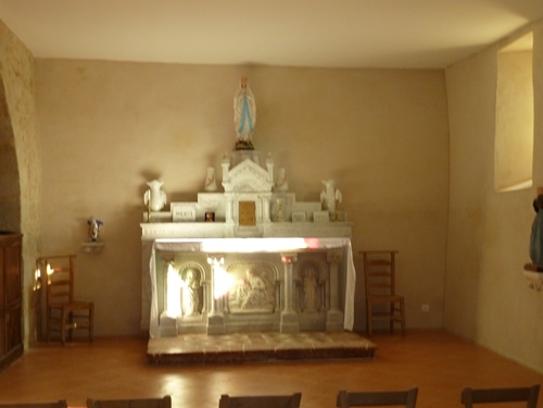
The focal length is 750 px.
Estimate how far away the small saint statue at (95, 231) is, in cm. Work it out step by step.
Edge pixels: (96, 218), (90, 242)
Physical size: about 27.3 cm
Apparent size = sqrt((96 - 90)^2 + (242 - 218)^2) = 25 px
Distance from the camera = focal length * physical size / apparent size = 750 * 27.3 / 25 = 819.0 cm
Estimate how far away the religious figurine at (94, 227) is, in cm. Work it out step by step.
Edge pixels: (96, 218), (90, 241)
Physical size: about 26.9 cm
Apparent size = sqrt((96 - 90)^2 + (241 - 218)^2) = 24 px
Distance from the camera = focal length * physical size / apparent size = 750 * 26.9 / 24 = 840.6 cm
